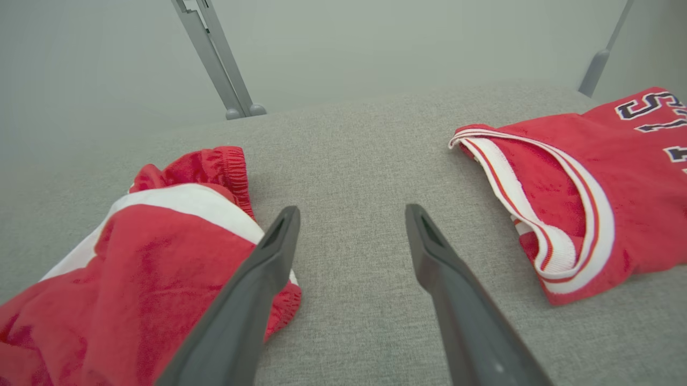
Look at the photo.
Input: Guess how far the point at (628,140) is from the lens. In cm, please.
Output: Approximately 19.6 centimeters.
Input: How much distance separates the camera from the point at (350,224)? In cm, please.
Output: Approximately 21.7 centimeters.
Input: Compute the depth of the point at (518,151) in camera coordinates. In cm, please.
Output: Approximately 21.5 centimeters.
